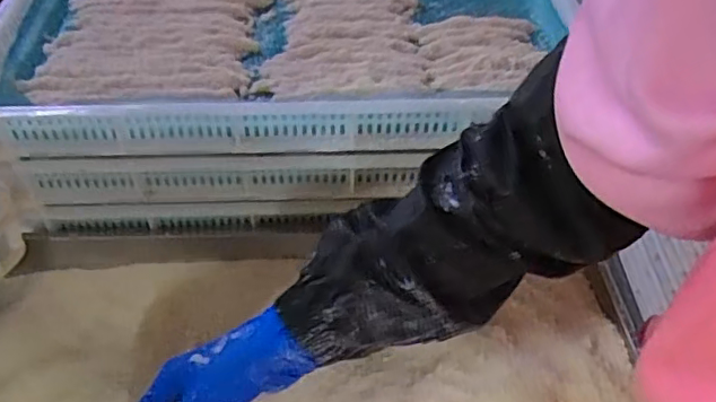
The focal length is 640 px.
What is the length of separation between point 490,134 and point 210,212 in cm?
30.1

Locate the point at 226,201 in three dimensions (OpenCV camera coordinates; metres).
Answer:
(-0.125, 0.001, 0.600)

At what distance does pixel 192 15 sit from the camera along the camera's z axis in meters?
0.686

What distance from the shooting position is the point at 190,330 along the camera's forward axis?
63.2cm

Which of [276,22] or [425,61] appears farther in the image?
[276,22]

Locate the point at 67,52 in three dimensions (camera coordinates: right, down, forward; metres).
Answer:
(-0.295, -0.150, 0.641)

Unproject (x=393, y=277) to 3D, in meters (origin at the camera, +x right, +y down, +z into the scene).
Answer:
(0.024, 0.051, 0.424)

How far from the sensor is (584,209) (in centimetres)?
38.1

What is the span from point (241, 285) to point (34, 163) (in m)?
0.222

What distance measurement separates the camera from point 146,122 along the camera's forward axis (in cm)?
54.0

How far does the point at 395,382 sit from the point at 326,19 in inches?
15.26

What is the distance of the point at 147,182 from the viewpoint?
1.933 ft

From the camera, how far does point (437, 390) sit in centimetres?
55.2

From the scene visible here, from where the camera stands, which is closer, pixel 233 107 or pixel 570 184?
pixel 570 184

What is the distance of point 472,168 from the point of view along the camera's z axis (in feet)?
1.380

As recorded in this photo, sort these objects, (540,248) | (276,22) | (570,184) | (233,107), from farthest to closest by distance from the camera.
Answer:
(276,22)
(233,107)
(540,248)
(570,184)

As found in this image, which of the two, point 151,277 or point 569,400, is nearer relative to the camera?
point 569,400

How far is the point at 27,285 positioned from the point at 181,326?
163 millimetres

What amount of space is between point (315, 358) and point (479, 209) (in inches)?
6.22

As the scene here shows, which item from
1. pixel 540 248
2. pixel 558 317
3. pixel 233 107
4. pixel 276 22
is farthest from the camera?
pixel 276 22

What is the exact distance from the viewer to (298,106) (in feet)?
1.739

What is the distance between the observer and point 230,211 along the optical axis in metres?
0.609

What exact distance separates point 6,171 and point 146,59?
0.169 meters
